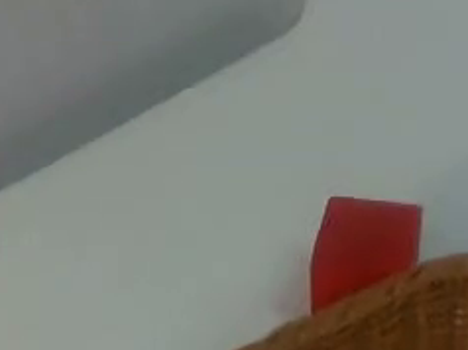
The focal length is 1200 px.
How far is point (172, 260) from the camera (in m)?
0.66
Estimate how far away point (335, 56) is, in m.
0.78
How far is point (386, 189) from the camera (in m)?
0.69
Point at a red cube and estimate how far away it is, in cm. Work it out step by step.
Pixel: (370, 238)
Endpoints: (313, 254), (417, 254)
Apparent span = 417 − 313 = 104 px
Real span ≈ 5.0 cm
Distance from the camera = focal length × real span ÷ apparent span = 1200 × 5.0 ÷ 104 = 57.7 cm
